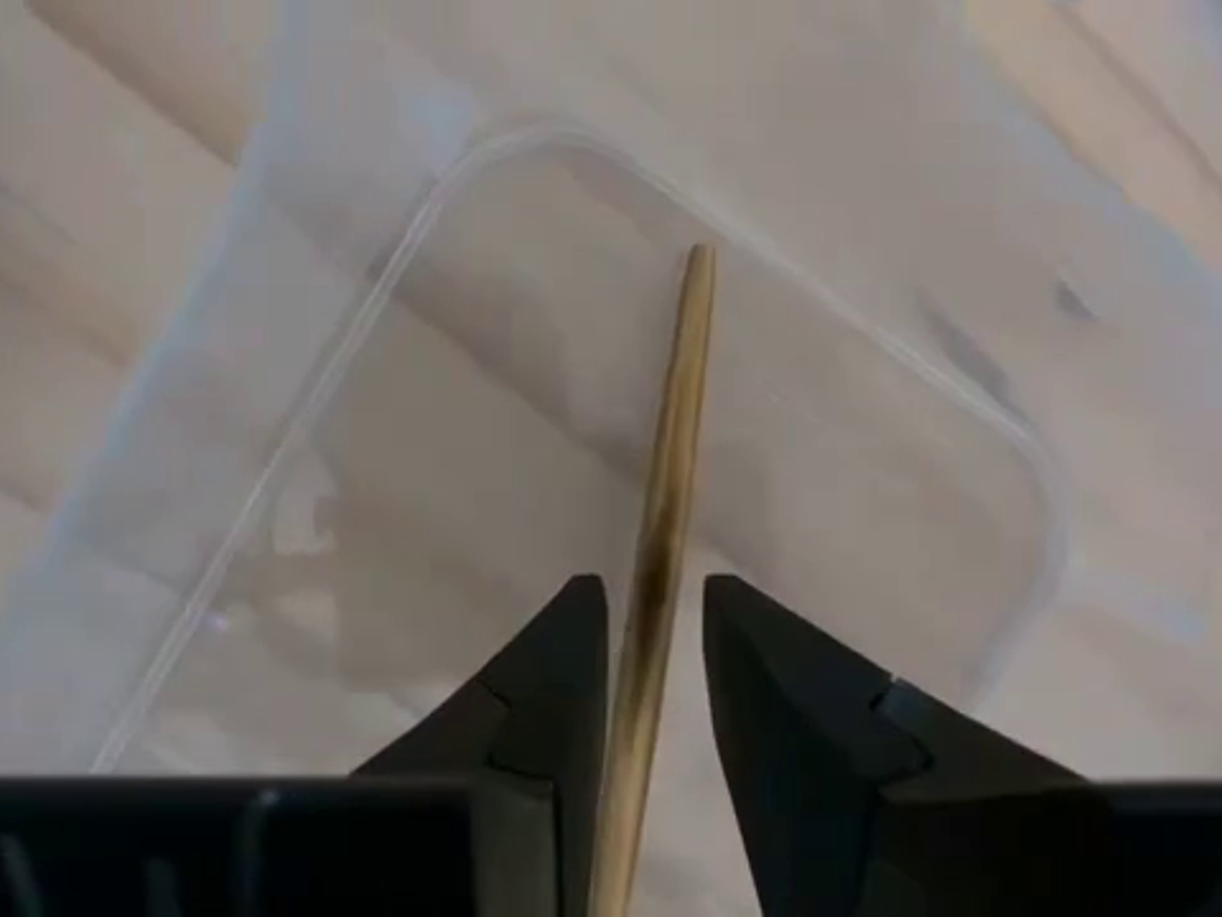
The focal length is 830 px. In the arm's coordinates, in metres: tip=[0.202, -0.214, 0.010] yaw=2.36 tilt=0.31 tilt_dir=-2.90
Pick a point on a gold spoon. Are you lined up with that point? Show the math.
Gold spoon: at (663, 548)
Where the gripper would land: (640, 572)
Offset right in the picture ≈ 0.004 m
Offset up in the picture ≈ 0.004 m
Picture right, in the arm's axes = (cos(yaw), sin(yaw)) = (cos(2.36), sin(2.36)) = (-0.710, 0.704)
Picture up, in the arm's axes = (-sin(yaw), cos(yaw)) = (-0.704, -0.710)
Move = offset right · picture right + offset up · picture up = 0.004 · (-0.710, 0.704) + 0.004 · (-0.704, -0.710) = (-0.006, 0.000) m
Target = tip + move = (0.202, -0.214) + (-0.006, 0.000) = (0.196, -0.214) m
Length of the move = √((-0.006)² + 0.000²) = 0.006 m
Lined up (within 0.02 m)? 0.006 < 0.02, so yes
